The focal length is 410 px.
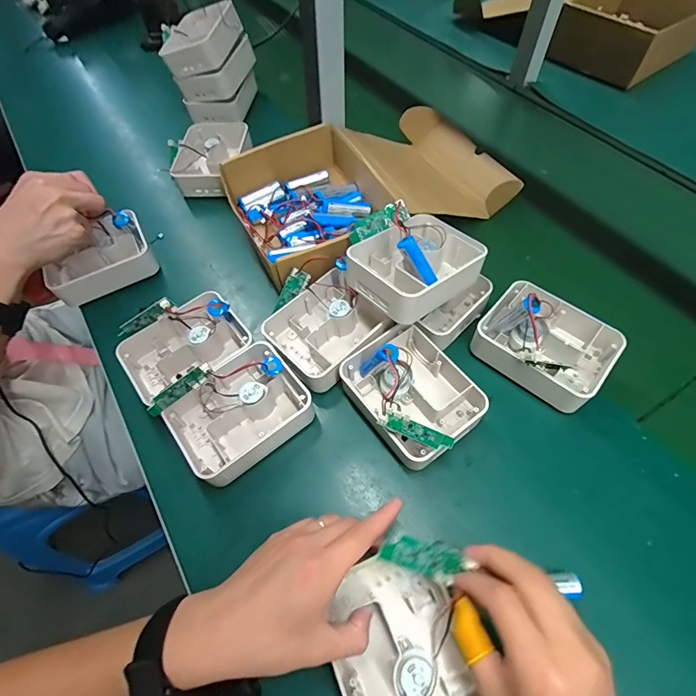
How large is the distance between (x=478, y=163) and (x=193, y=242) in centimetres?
44.1

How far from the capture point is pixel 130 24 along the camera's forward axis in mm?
944

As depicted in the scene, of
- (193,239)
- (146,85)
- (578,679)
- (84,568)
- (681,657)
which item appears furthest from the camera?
(146,85)

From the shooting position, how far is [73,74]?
897 millimetres

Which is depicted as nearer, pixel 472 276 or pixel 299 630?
pixel 299 630

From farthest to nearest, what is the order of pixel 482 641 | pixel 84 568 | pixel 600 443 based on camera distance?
pixel 84 568 > pixel 600 443 > pixel 482 641

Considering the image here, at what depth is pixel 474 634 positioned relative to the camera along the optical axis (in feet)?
0.89

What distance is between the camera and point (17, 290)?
1.435ft

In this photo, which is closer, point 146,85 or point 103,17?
point 103,17

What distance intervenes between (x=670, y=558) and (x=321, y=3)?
0.66 meters

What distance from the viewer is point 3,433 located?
52.5 cm

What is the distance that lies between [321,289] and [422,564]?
0.31 m

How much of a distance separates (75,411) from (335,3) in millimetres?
628

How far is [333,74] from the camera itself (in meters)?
0.53

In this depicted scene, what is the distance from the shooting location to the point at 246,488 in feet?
1.32

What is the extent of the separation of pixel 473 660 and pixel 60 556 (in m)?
0.81

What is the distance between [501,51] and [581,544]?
91.2cm

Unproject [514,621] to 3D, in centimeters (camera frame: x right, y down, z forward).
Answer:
(9.9, 16.3, 24.3)

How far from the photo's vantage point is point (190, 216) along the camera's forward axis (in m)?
0.62

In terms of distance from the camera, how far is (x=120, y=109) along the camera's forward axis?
1041 millimetres

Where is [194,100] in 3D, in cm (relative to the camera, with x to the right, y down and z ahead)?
(-25.4, -41.2, 67.9)

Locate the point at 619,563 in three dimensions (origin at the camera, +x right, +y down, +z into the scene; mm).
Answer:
(235, 187, 354)

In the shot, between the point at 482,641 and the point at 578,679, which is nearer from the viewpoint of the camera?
the point at 578,679
